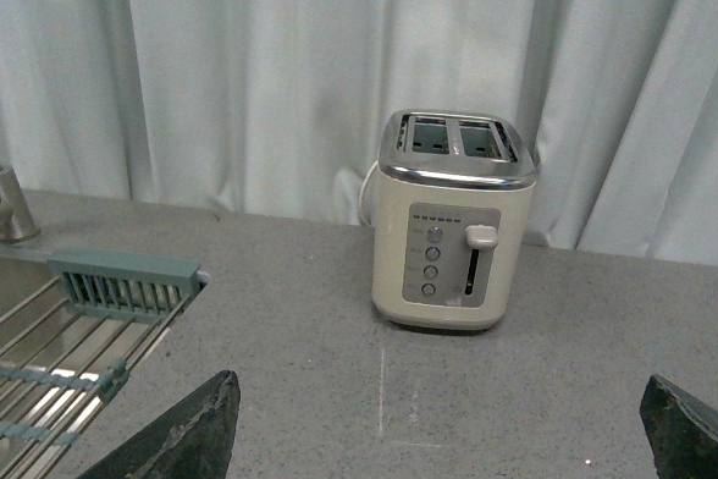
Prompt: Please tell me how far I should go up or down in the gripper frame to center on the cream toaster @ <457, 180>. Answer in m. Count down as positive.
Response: 0.05

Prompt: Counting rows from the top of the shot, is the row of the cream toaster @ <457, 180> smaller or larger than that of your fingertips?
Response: smaller

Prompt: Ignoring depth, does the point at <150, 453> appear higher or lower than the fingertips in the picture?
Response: lower

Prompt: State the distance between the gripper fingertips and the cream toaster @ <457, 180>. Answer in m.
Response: 0.36

